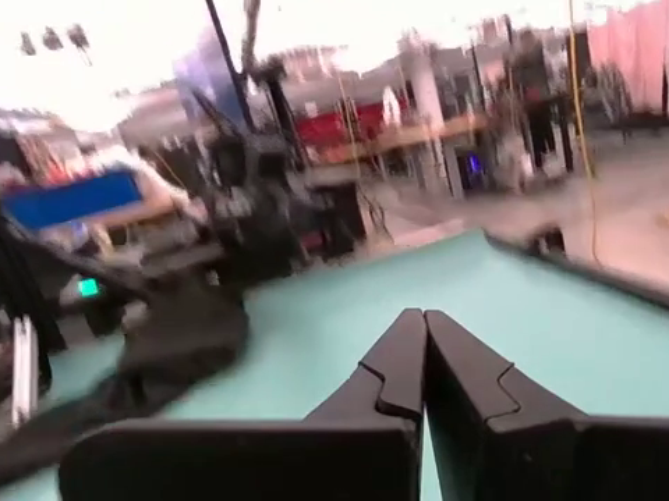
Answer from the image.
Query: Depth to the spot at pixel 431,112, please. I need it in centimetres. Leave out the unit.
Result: 388.8
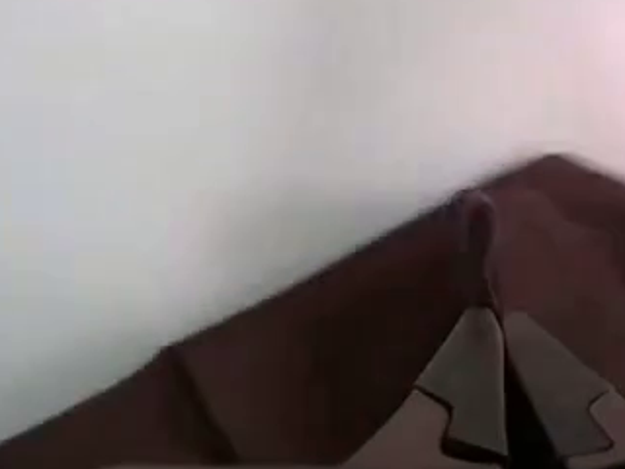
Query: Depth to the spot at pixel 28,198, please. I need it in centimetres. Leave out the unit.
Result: 17.4
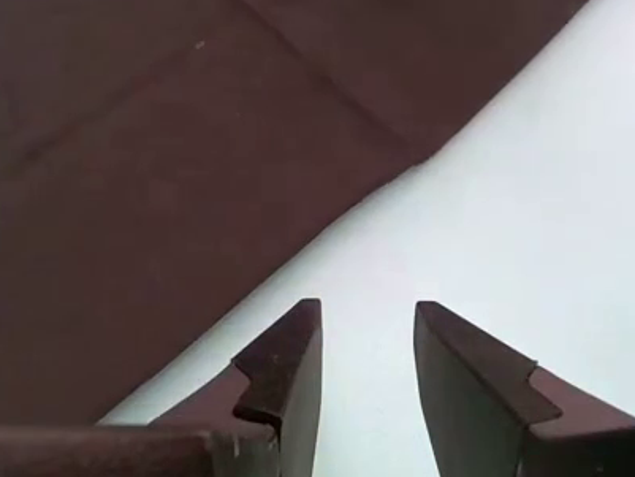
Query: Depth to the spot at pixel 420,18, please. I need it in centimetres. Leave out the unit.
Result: 26.9
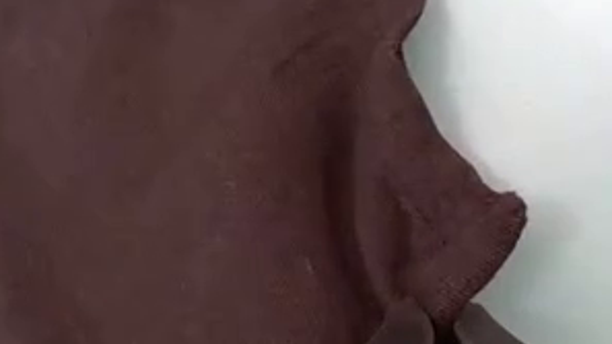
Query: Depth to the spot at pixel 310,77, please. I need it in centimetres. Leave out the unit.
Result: 15.1
